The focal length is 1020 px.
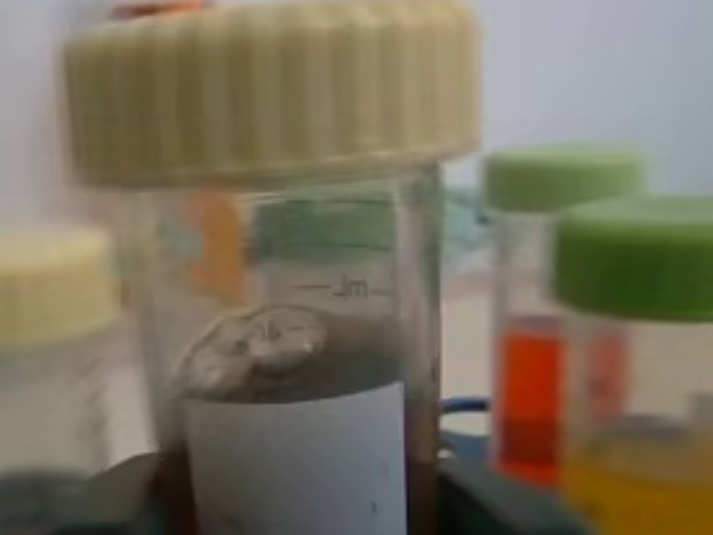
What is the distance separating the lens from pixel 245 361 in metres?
0.082

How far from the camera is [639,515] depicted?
5.82 inches

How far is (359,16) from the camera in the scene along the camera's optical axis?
77 millimetres

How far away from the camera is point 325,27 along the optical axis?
76 mm

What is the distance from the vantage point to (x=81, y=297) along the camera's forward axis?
144 mm

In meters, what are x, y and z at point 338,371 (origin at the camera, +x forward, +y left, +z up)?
(0.082, 0.001, -0.008)

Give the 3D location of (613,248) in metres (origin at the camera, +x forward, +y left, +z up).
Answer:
(0.139, -0.033, 0.002)

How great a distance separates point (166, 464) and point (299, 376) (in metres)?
0.016

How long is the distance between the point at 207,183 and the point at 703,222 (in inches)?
3.27

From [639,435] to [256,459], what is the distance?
0.080 metres

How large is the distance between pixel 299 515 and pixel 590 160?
0.547 ft

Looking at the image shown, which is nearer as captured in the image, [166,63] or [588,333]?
[166,63]

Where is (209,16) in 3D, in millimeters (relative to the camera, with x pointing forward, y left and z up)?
(76, 11, 18)

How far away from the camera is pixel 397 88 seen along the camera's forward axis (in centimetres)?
7.8

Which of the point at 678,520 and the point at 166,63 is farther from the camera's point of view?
the point at 678,520

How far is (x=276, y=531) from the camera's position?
83mm

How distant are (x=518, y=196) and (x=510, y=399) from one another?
0.047 meters

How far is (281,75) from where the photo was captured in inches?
2.97

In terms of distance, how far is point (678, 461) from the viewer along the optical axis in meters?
0.145
